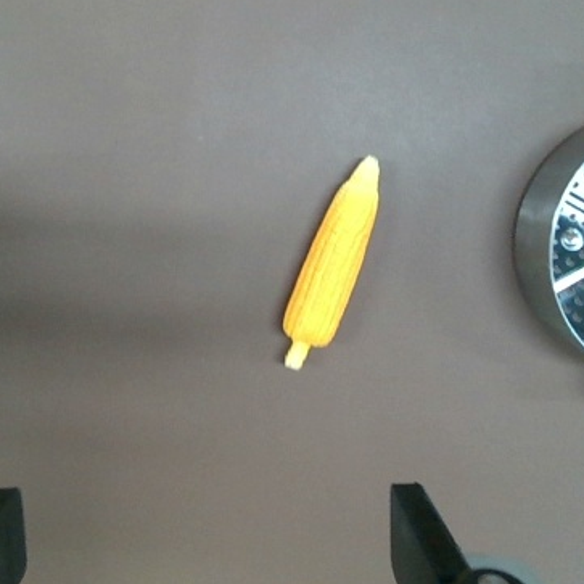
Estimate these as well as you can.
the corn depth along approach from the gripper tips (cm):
39.9
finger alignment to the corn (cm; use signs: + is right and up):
8.4, 0.2
